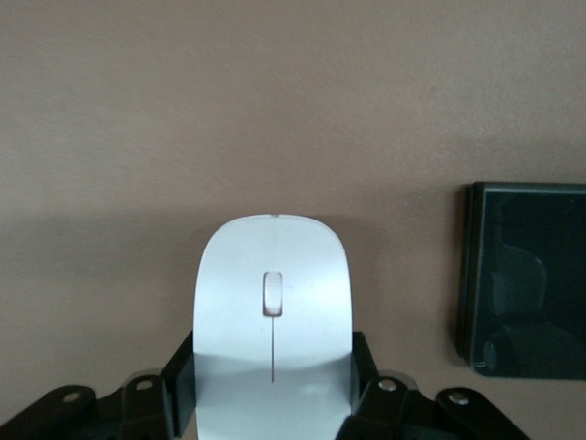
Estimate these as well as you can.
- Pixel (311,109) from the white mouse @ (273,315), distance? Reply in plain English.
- Straight-line distance, pixel (311,109) to the white mouse @ (273,315): 8.8cm.
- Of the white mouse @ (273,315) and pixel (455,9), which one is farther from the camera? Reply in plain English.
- From the camera's viewpoint, the farther of pixel (455,9) and the white mouse @ (273,315) is pixel (455,9).
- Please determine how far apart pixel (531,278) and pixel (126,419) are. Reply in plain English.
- Pixel (531,278) and pixel (126,419) are 15.3cm apart.
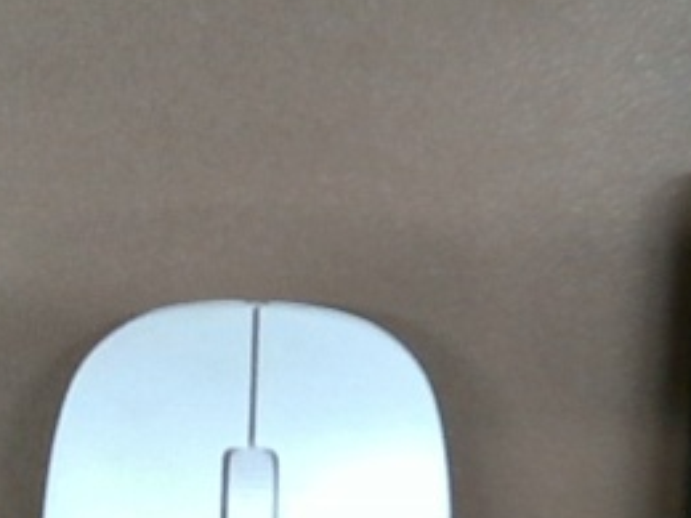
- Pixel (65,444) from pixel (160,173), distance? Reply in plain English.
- Straight-line distance, pixel (65,444) to pixel (160,173): 4.2cm.
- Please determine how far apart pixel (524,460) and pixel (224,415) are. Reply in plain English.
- Pixel (524,460) and pixel (224,415) are 5.0cm apart.
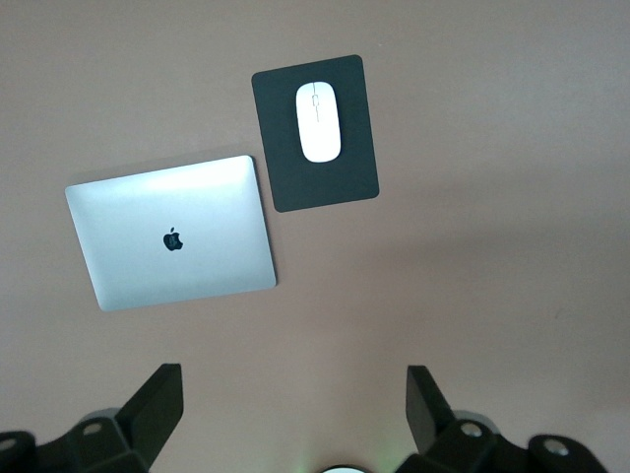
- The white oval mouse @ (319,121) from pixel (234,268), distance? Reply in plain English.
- Straight-line distance, the white oval mouse @ (319,121) to pixel (234,268): 26.4cm.
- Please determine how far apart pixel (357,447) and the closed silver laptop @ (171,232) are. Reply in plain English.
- Pixel (357,447) and the closed silver laptop @ (171,232) are 50.1cm apart.
